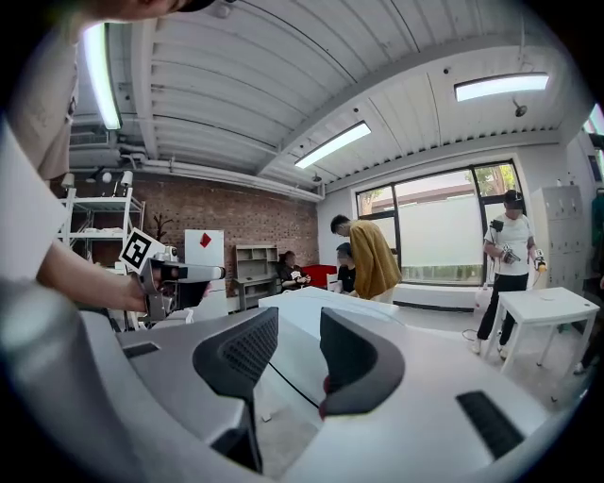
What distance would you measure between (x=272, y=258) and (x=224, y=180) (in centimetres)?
184.9

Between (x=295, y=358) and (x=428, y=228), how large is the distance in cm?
327.6

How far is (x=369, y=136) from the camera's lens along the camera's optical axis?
6.114ft

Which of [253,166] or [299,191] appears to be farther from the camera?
[299,191]

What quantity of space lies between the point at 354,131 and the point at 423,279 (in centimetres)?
301.7

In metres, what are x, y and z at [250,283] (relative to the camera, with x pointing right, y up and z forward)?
(-0.899, -0.793, 2.384)

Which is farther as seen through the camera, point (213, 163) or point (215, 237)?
point (213, 163)

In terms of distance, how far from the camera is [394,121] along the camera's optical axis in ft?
4.77

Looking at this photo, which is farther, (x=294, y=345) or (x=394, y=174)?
(x=394, y=174)

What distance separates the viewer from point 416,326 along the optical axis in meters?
1.67

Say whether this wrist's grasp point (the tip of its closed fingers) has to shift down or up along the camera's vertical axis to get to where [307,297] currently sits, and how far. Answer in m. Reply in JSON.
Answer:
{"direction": "down", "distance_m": 0.204}

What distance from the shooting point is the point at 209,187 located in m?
2.35

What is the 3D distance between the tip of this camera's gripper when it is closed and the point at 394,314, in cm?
45.9

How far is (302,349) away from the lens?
1.185 ft

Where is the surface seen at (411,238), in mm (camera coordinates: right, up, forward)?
(2322, 13, 2582)

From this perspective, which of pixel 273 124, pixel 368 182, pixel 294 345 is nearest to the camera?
pixel 294 345

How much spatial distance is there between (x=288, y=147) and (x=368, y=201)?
2.39m

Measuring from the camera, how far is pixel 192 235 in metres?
1.66

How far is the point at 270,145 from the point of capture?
214.2 cm

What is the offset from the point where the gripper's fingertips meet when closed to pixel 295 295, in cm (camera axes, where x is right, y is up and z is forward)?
(-1.8, -20.7, 51.6)

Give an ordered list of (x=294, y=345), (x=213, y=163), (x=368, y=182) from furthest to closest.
(x=368, y=182) → (x=213, y=163) → (x=294, y=345)

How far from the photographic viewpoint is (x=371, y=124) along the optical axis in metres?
1.60

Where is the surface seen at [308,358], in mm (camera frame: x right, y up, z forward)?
(20, -353, 345)

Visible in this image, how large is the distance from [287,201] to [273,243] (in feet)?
3.78

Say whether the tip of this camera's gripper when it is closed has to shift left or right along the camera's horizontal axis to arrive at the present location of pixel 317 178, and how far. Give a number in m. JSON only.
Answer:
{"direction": "right", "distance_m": 0.317}

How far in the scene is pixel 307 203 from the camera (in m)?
3.98

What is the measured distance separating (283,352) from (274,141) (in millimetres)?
2583
